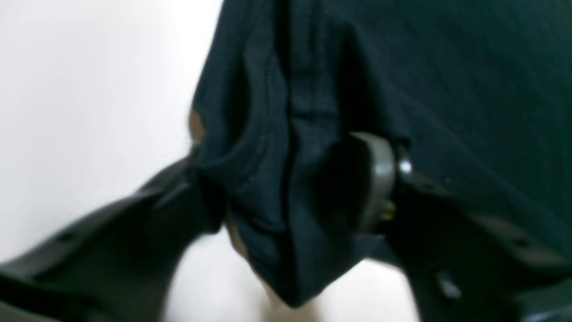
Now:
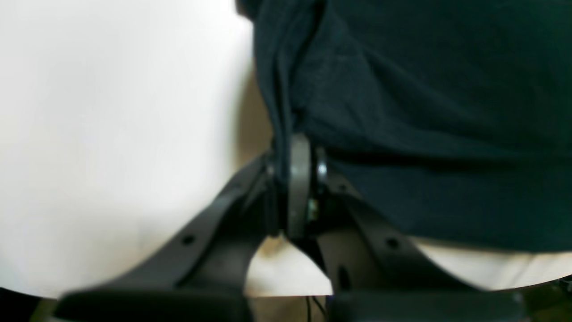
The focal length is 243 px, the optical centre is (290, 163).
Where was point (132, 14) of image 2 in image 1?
[88, 101]
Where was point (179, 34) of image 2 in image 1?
[150, 135]
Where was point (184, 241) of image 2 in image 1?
on the gripper
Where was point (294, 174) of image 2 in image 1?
moved
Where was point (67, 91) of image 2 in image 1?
out of view
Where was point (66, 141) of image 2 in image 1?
out of view
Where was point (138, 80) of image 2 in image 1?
[71, 186]
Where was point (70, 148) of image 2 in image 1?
out of view
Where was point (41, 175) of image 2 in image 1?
out of view
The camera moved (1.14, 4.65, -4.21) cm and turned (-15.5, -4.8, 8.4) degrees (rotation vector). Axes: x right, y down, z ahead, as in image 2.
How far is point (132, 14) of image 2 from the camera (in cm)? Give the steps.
Match in image 1: (88, 101)
Lens distortion: small
With the camera's turn undone = (88, 101) rotated by (15.5, 4.8, -8.4) degrees = (92, 63)
Disparity in y = 63 - 14 = 49 px
Pixels from centre = 63 - 163 = -100 px
Depth = (focal length * move down - pixels from centre * move ahead) / disparity = (243 * 4.65 - (-100) * (-4.21)) / 49 = (1129.95 - 421) / 49 = 708.95 / 49 = 14.5 cm
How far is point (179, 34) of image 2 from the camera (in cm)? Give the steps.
Match in image 1: (150, 135)
Lens distortion: small
With the camera's turn undone = (150, 135) rotated by (15.5, 4.8, -8.4) degrees = (161, 88)
Disparity in y = 88 - 34 = 54 px
Pixels from centre = 88 - 163 = -75 px
Depth = (focal length * move down - pixels from centre * move ahead) / disparity = (243 * 4.65 - (-75) * (-4.21)) / 54 = (1129.95 - 315.75) / 54 = 814.2 / 54 = 15.1 cm
